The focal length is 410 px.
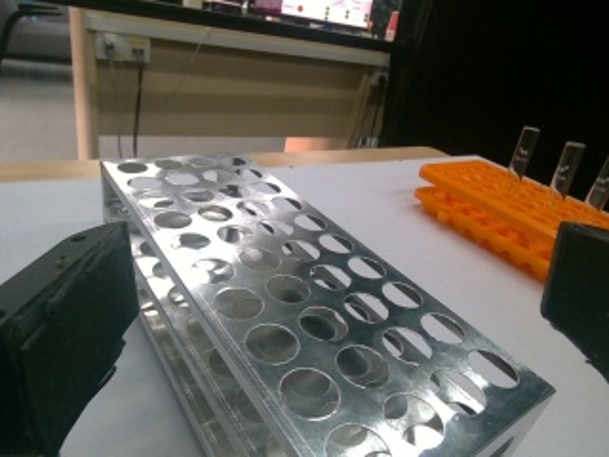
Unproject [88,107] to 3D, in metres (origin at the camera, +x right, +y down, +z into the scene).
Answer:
(-0.780, -0.436, 1.464)

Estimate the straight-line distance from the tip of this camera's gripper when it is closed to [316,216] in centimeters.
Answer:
13.3

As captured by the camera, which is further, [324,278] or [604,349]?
[324,278]

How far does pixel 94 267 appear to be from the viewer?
73mm

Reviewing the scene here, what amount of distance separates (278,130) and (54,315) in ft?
6.129

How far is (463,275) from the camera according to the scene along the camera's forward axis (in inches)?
14.30

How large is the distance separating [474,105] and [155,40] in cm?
113.1

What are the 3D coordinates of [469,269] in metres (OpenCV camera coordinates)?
(0.148, 0.037, 0.374)

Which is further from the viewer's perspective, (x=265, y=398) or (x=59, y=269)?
(x=265, y=398)

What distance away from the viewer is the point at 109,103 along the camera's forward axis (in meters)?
1.460

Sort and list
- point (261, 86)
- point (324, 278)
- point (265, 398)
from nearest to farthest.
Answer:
point (265, 398) < point (324, 278) < point (261, 86)

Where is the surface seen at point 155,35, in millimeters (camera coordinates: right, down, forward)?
(-518, -670, 1412)

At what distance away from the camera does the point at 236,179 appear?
26.7 cm

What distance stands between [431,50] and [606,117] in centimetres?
62.5

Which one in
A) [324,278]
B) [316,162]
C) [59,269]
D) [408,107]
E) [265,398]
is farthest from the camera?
[408,107]

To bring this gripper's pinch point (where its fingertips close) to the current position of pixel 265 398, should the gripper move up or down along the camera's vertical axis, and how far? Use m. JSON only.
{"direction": "down", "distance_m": 0.050}

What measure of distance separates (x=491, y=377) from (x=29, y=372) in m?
0.149

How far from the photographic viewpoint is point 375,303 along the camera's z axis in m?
0.179

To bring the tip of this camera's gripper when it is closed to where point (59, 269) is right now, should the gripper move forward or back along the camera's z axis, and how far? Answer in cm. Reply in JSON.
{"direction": "back", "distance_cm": 4.4}

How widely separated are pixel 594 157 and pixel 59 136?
2.532 metres

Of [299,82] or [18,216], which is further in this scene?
[299,82]

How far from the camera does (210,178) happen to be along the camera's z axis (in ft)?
0.853

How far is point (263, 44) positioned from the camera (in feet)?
5.228

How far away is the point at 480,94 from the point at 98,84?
51.67 inches

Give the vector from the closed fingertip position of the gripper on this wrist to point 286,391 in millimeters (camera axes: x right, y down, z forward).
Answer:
(-13, 49, 17)

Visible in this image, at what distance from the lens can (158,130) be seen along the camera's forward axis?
1600mm

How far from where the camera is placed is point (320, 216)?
0.245 metres
